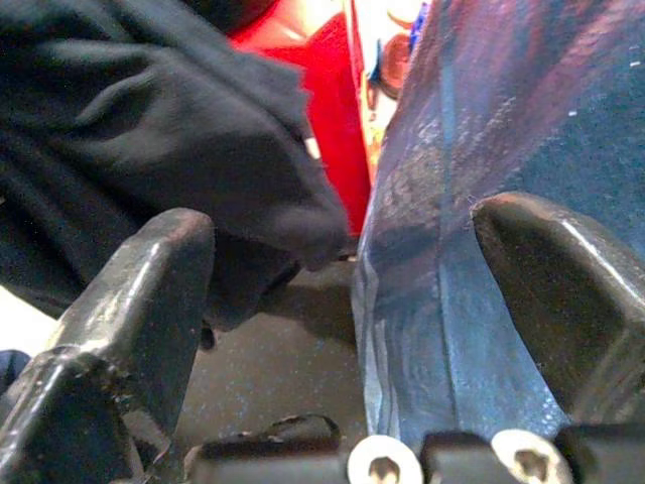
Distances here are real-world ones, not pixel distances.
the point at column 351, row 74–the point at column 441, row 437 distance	0.353 meters
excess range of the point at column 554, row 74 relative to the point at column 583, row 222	0.066 meters
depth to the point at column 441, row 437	0.063 meters
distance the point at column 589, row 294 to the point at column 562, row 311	0.008 meters
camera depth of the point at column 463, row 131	0.221 meters
